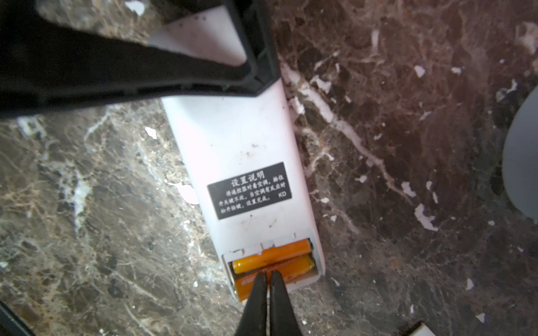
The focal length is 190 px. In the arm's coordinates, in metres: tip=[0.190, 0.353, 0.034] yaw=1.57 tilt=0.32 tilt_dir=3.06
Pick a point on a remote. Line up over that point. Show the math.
Remote: at (247, 139)
Going straight down, the gripper lands at: (263, 256)
Error right in the picture ≈ -0.007 m
Error up in the picture ≈ 0.066 m
Picture right, in the arm's axes = (cos(yaw), sin(yaw)) = (cos(1.57), sin(1.57)) = (0.001, 1.000)
Picture up, in the arm's axes = (-sin(yaw), cos(yaw)) = (-1.000, 0.001)
Move = error right * picture right + error up * picture up = -0.007 * (0.001, 1.000) + 0.066 * (-1.000, 0.001) = (-0.066, -0.007) m
Goal = tip + move = (0.190, 0.353) + (-0.066, -0.007) = (0.124, 0.346) m
Length of the move = sqrt((-0.066)^2 + (-0.007)^2) = 0.066 m
Already lined up (within 0.02 m)? 0.066 >= 0.02, so no
